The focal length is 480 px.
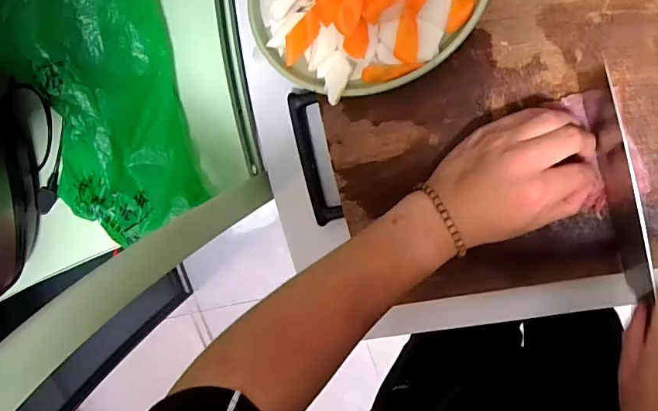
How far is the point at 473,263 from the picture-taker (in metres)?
0.40

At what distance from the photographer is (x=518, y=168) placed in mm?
306

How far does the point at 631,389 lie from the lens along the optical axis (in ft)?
0.86

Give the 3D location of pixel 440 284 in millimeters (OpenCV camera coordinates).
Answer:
(99, 70, 414)

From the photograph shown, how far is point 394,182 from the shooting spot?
40.4 cm

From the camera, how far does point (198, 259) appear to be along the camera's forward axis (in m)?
1.63

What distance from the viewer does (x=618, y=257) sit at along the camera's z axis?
1.151 feet

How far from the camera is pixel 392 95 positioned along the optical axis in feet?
1.26

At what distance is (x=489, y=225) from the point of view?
32.8 centimetres

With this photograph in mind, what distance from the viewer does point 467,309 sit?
18.88 inches
